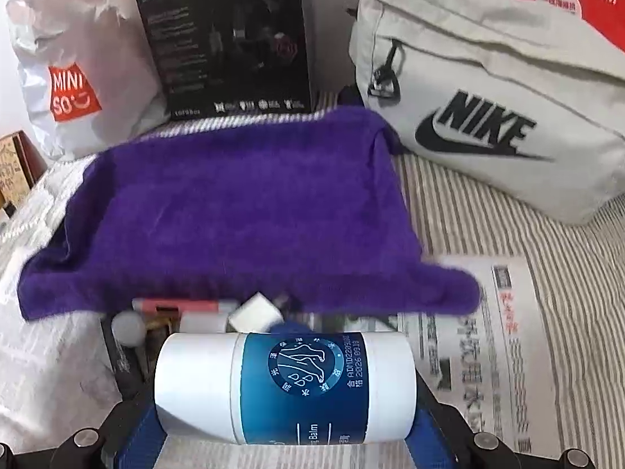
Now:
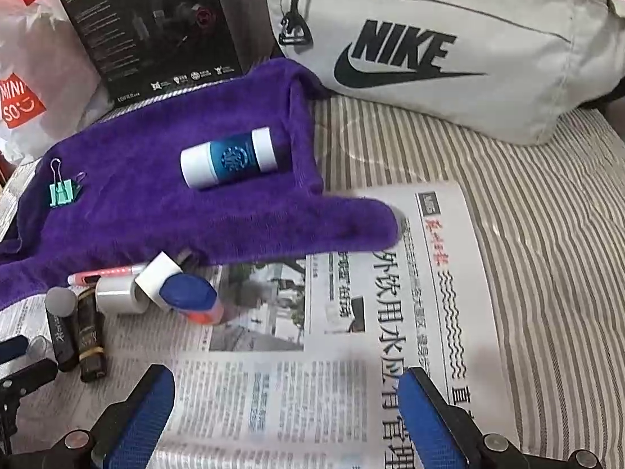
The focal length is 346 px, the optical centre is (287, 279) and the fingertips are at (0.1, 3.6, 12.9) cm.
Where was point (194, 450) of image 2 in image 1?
out of view
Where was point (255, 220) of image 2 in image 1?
[356, 275]
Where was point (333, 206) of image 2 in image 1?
[429, 272]
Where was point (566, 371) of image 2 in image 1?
[598, 426]
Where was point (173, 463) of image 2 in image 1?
out of view
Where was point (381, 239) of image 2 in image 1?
[465, 306]
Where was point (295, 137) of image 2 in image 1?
[386, 195]
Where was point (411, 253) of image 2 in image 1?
[487, 321]
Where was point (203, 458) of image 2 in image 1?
out of view
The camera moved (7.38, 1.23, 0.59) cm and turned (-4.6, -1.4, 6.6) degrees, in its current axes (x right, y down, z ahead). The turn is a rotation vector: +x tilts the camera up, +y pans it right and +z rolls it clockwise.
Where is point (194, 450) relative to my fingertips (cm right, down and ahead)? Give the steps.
Match in image 1: out of view, so can't triangulate
Estimated depth ≈ 16.9 cm
Right of the camera ≈ -5.1 cm
Down from the camera ≈ 9.4 cm
Offset = (right, down, depth) - fingertips = (-5.1, 9.4, 16.9) - (0.1, 3.6, 12.9) = (-5.2, 5.8, 4.0) cm
Is that point where the fingertips would close? no
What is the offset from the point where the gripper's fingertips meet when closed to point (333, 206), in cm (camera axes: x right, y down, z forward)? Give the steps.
Match in image 1: (429, 272)
Lens distortion: too large to triangulate
Estimated depth ≈ 20.2 cm
Right of the camera = (x - centre x) * depth / focal length = (333 - 287) * 20.2 / 346 = 2.7 cm
Down from the camera = (y - centre y) * depth / focal length = (206 - 279) * 20.2 / 346 = -4.3 cm
Offset = (right, down, depth) - fingertips = (2.7, -4.3, 20.2) - (0.1, 3.6, 12.9) = (2.6, -7.9, 7.3) cm
Is that point where the fingertips would close? no
